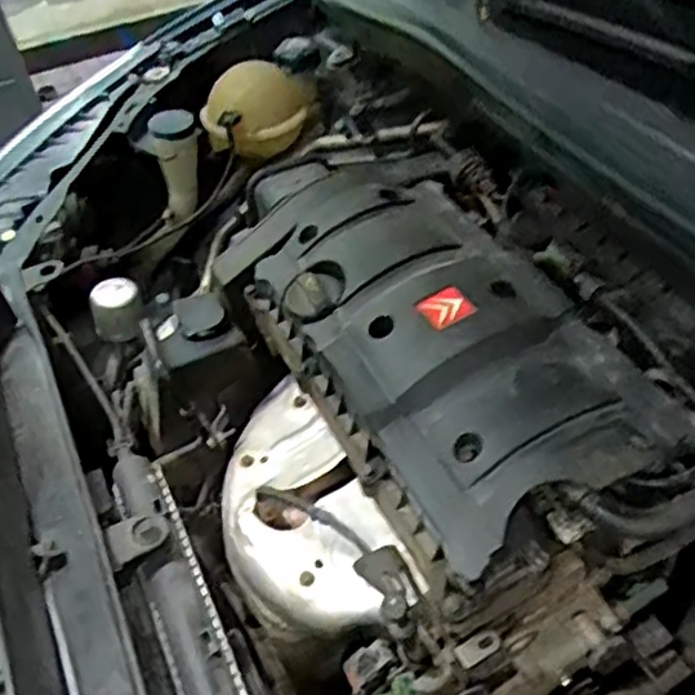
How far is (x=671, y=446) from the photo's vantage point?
50.9cm

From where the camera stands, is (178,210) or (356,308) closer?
(356,308)

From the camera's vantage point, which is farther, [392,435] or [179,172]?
[179,172]

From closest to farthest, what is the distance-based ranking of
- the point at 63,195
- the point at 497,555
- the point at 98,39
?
the point at 497,555
the point at 63,195
the point at 98,39

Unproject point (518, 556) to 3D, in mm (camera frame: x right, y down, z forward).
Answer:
(118, 144, 504)

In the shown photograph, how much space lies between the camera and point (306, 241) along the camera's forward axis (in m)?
0.707

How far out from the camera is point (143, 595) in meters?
0.583

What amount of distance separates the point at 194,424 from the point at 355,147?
43.8 cm

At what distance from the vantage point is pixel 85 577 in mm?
538

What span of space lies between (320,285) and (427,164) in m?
0.217

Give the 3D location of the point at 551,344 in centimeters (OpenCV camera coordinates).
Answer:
(15.9, -0.2, 57.1)

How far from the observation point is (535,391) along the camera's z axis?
53.8 centimetres

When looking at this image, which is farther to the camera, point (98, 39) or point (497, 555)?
point (98, 39)

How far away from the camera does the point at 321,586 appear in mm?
631

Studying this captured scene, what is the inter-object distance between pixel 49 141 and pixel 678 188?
75.3cm

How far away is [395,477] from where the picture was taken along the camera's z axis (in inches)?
22.21

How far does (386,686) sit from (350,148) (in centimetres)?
66.2

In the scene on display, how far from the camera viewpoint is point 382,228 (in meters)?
0.707

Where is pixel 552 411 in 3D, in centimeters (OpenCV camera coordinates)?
(14.7, 4.6, 52.3)

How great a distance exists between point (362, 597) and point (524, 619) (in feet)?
0.434

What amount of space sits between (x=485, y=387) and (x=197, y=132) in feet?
1.914

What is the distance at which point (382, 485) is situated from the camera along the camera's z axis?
576 millimetres

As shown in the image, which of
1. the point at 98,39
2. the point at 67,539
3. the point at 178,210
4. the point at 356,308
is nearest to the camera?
the point at 67,539
